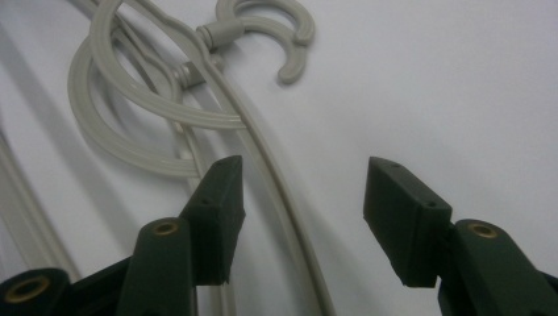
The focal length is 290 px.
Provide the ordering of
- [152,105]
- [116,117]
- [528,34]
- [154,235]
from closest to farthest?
[154,235] → [152,105] → [116,117] → [528,34]

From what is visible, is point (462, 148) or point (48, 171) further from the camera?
point (462, 148)

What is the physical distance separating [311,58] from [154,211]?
5.14 inches

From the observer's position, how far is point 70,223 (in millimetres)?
129

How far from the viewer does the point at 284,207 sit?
5.45 inches

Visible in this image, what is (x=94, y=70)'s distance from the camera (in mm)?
165

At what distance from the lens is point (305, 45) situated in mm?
189

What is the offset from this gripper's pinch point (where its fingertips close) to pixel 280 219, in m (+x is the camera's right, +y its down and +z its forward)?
(-0.008, 0.023, 0.024)

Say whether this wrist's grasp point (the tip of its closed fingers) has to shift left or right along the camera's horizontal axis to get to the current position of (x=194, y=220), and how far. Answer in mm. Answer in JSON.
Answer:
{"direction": "left", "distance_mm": 29}

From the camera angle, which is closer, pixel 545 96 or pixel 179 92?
pixel 179 92

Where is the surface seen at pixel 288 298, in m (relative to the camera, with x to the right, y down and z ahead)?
(0.004, 0.060, 0.122)

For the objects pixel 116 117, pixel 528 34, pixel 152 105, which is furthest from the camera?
pixel 528 34

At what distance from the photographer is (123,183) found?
0.456 ft

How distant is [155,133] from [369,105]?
0.403 ft

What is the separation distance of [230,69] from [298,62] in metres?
0.042

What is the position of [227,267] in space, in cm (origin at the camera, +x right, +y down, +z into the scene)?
(-1.3, 2.8, 7.4)

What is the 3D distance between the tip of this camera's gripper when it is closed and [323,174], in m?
0.040

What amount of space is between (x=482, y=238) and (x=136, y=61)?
0.185m

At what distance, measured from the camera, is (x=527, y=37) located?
0.213 meters

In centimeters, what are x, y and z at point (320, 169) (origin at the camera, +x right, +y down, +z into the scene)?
(2.2, 0.6, 15.1)

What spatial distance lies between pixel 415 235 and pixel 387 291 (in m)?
0.069

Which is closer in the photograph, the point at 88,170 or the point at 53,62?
the point at 88,170

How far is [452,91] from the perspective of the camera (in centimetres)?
18.3

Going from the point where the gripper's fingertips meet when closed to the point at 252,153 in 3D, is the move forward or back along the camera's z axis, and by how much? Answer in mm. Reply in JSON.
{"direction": "forward", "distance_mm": 29}

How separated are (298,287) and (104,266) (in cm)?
8.4

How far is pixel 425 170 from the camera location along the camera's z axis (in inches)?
6.12

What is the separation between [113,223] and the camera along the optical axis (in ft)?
0.428
